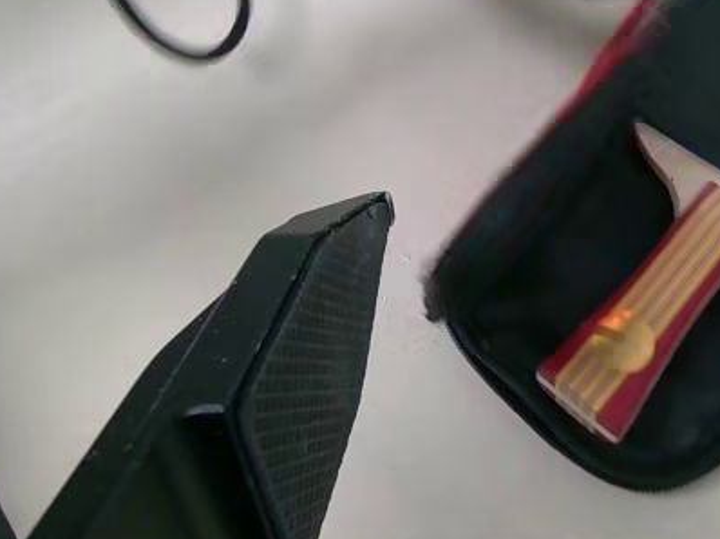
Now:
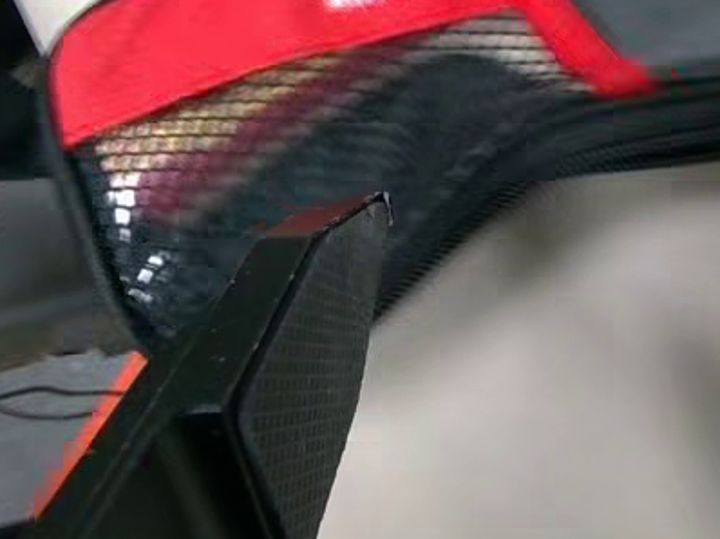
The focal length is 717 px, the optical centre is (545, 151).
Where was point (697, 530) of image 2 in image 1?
out of view
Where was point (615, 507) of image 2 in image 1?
out of view
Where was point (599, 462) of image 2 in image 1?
out of view
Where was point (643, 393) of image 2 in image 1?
out of view
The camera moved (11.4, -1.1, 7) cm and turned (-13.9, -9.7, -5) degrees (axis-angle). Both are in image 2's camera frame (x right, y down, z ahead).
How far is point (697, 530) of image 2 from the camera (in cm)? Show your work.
Match in image 1: out of view, so can't triangulate
Estimated depth ~ 14.8 cm
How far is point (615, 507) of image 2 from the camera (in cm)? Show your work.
Match in image 1: out of view, so can't triangulate
Estimated depth ~ 15.3 cm
